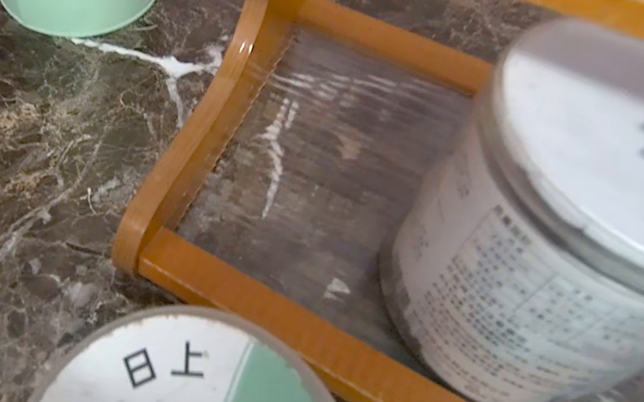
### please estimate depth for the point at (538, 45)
Its depth is about 0.172 m.

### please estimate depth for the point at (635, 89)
Its depth is about 0.171 m.

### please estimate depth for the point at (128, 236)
Its depth is about 0.200 m.

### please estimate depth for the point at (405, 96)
Its depth is about 0.308 m.

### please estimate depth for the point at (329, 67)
Its depth is about 0.310 m.

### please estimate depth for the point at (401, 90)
Its depth is about 0.311 m.

